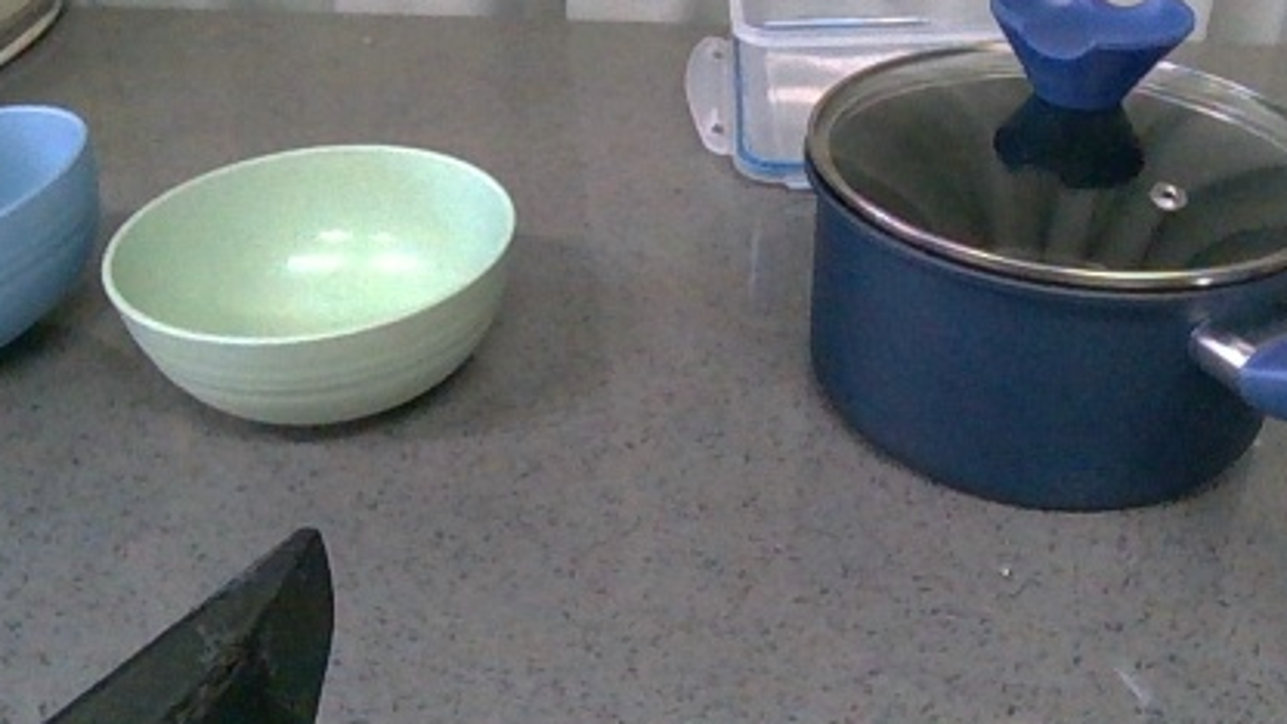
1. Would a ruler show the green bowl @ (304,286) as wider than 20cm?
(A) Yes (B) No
B
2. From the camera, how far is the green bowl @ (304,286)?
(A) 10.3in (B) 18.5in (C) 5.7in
B
